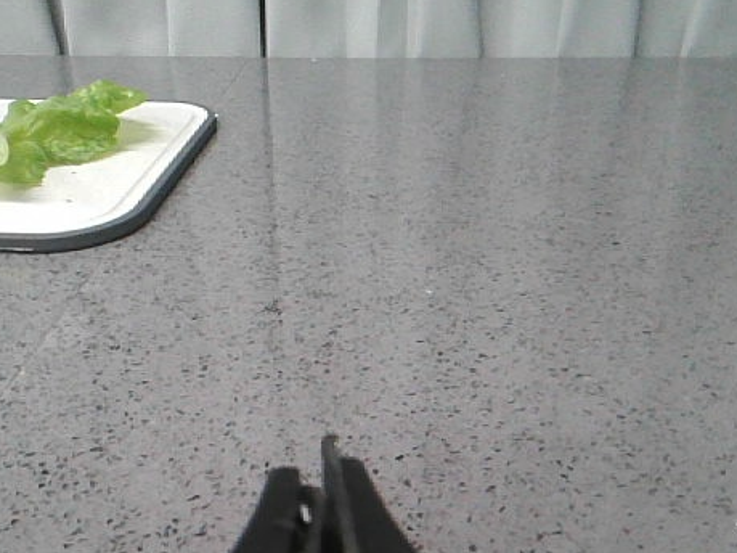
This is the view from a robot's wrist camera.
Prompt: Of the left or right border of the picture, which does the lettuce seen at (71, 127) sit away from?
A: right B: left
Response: A

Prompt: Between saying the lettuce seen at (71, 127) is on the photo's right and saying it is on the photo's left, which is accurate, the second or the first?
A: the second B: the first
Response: A

